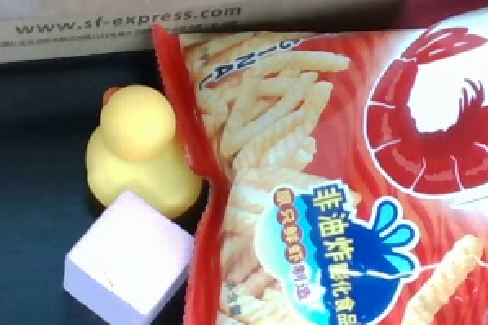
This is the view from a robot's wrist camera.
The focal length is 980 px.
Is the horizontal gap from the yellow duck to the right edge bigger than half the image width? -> yes
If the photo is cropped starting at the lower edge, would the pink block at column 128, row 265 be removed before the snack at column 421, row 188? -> yes
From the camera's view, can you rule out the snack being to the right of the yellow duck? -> no
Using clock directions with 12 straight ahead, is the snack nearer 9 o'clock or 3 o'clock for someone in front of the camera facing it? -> 9 o'clock
